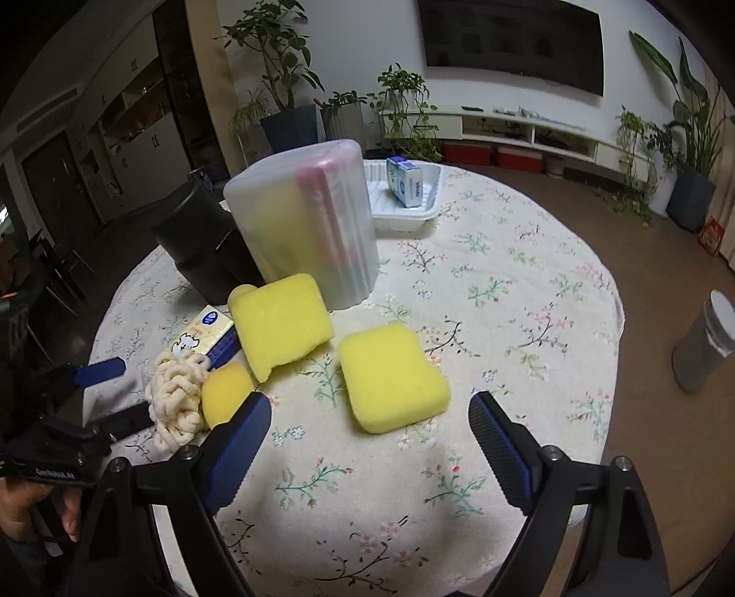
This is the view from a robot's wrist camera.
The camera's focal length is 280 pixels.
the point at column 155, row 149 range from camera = 194 centimeters.
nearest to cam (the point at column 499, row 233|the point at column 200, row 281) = The point at column 200, row 281.
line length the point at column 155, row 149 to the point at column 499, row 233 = 340 centimeters.
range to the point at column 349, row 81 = 149 centimeters.
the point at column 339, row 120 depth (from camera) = 152 centimeters.
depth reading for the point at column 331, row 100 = 146 centimeters.
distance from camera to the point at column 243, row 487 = 15 centimeters.
